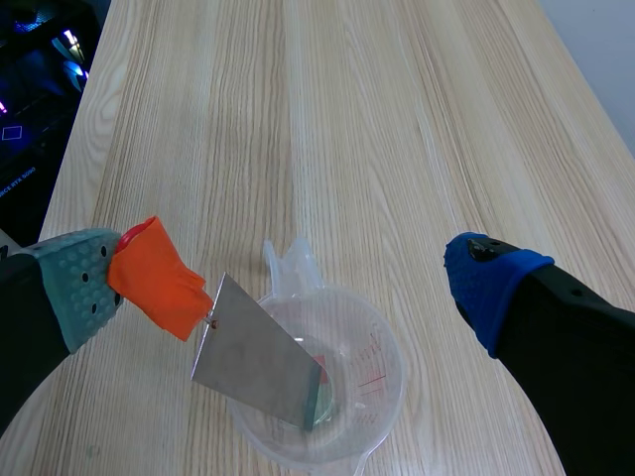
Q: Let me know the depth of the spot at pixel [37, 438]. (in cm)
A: 23.5 cm.
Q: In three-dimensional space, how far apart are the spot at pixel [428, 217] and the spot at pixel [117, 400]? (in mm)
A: 282 mm.
